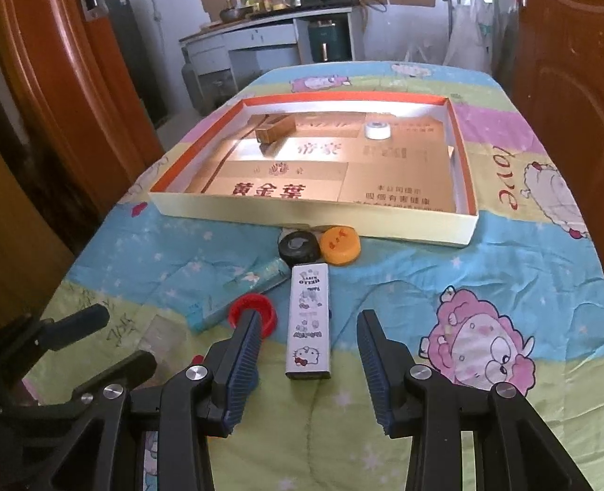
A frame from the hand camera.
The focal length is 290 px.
depth of pixel <111, 154>
I need it in cm. Tell me briefly.
Answer:
I'd say 32 cm.
Depth check: is pixel <280, 42> in front of pixel <207, 95> from the camera's point of view? Write 1 for yes and 0 for no.
Answer:
1
Give me the depth of pixel <273, 37>. I need it in cm. Tell me briefly.
Answer:
142 cm or so.
camera to pixel <433, 130> distance pls
I need it in cm. Tell me briefly.
Answer:
Around 30 cm.
Which is the more distant of pixel <131, 65> and pixel <264, 226>? Tell me briefly.
Answer:
The farther one is pixel <131, 65>.
In the actual world, pixel <264, 226> is how far from pixel <131, 65> in cm? Tell me briefly.
Answer:
284 cm or so.
